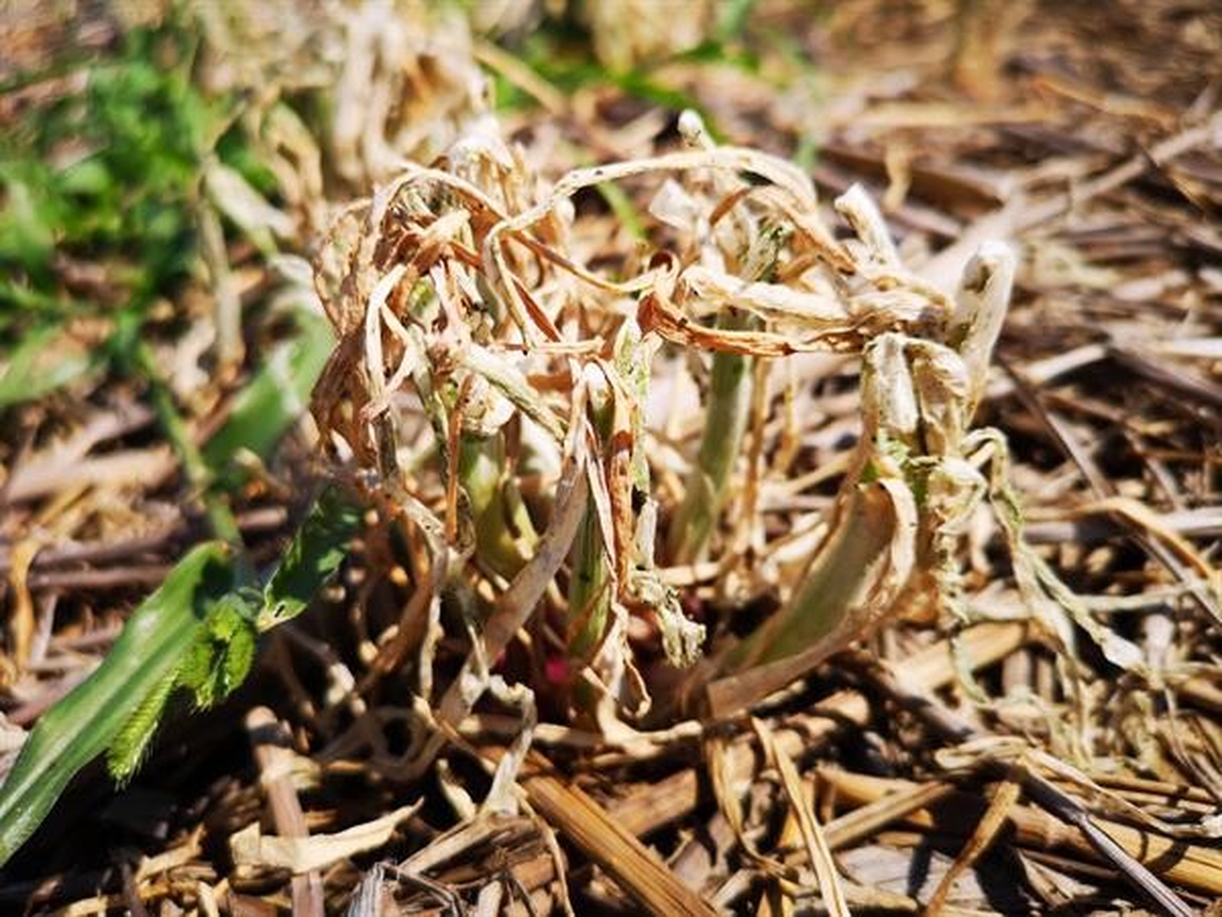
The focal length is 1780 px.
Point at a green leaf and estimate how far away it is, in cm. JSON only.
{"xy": [271, 400], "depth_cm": 46.4}
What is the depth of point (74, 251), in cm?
54.1
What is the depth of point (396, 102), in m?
0.534
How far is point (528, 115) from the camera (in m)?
0.591
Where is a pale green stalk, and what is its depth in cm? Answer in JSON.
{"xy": [591, 559], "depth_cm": 37.7}
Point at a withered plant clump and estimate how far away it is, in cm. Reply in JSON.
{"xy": [595, 461], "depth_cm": 34.6}
